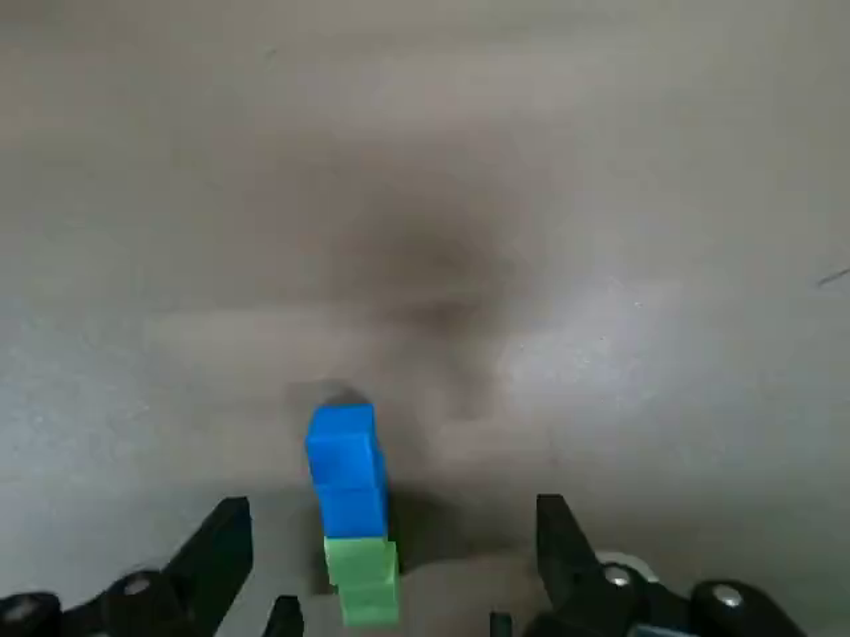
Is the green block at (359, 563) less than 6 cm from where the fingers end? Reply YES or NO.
YES
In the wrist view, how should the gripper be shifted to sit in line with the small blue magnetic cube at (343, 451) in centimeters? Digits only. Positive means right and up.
-1.6, 1.7
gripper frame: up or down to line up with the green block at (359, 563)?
down
